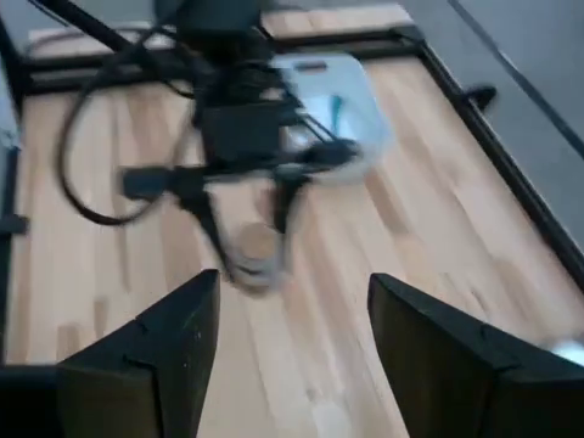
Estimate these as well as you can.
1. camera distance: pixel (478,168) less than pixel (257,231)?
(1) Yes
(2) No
2
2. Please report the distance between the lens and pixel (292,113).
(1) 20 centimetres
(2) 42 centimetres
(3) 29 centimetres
3
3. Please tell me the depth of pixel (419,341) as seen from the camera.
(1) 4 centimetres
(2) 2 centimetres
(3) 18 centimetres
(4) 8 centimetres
4
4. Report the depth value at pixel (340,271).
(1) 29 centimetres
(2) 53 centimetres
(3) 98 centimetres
2
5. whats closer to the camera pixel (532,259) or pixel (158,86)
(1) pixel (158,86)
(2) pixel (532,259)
2
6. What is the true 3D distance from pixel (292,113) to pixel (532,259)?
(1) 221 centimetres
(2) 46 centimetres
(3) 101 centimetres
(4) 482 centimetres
2
